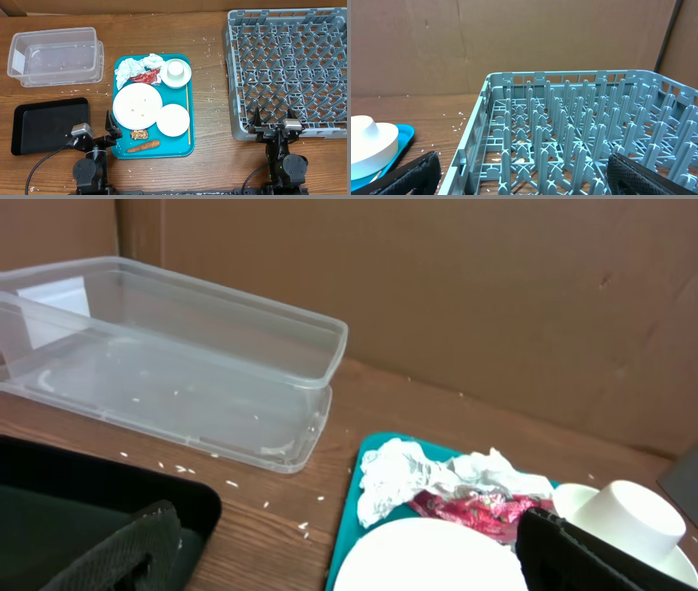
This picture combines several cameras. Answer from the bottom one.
Input: I need the distance from the fingertips to the napkin at (x=398, y=475). Use millimeters.
Output: ~264 millimeters
Input: Work out how far left or right the wrapper at (x=474, y=509) is from the claw. Use millimeters.
Output: Right: 117 millimeters
Input: How far must the jaws travel forward to reach the level of the tub at (x=173, y=362), in millimeters?
Output: ~215 millimeters
Input: The cup at (x=627, y=515), relative to the gripper: left side or right side?
Output: Right
Input: Approach-axis distance from fingertips to the black tray at (x=65, y=515), please. Use millimeters.
Output: ~115 millimeters
Input: how far is the black tray at (x=65, y=515) off the gripper centerline, left or right, in millimeters?
Output: Left: 202 millimeters
